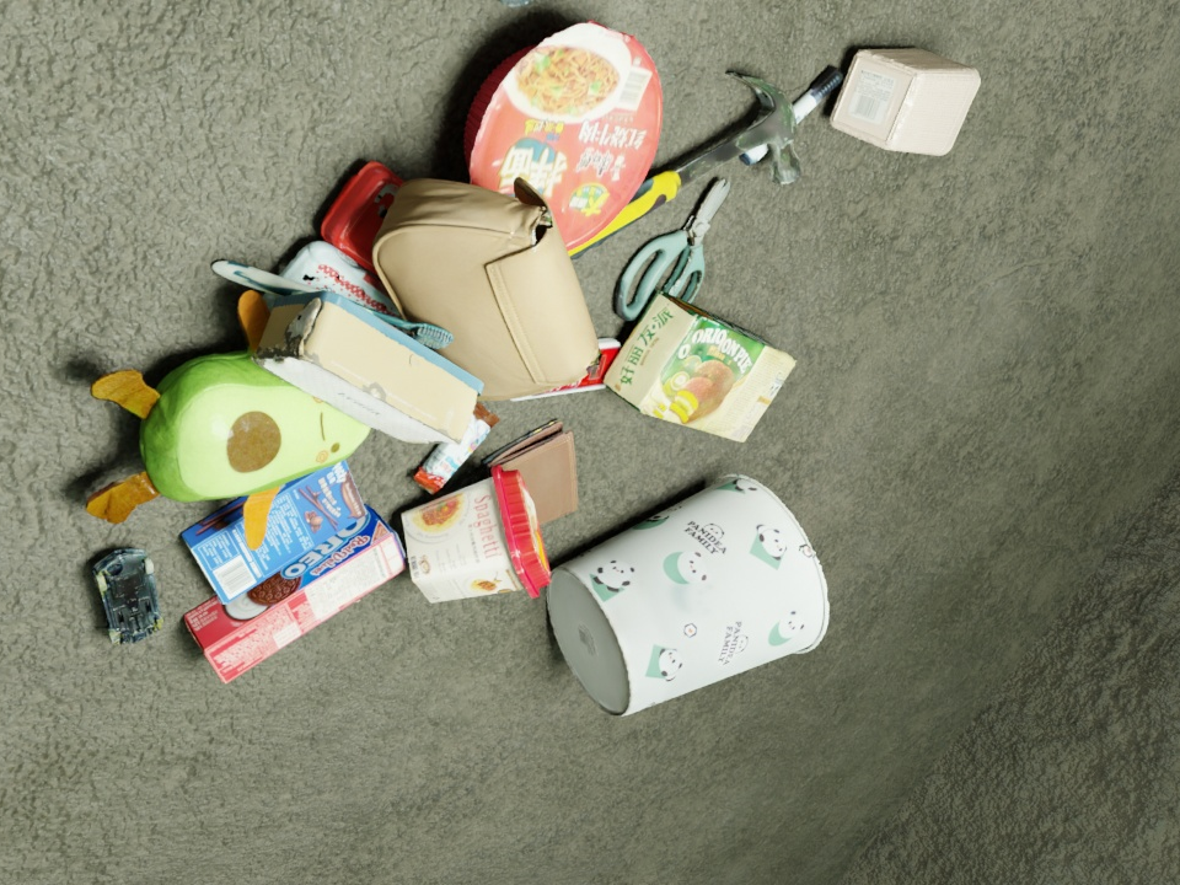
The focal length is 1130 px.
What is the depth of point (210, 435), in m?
0.853
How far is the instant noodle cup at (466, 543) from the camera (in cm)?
110.8
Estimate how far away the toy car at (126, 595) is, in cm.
96.6
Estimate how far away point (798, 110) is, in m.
1.102
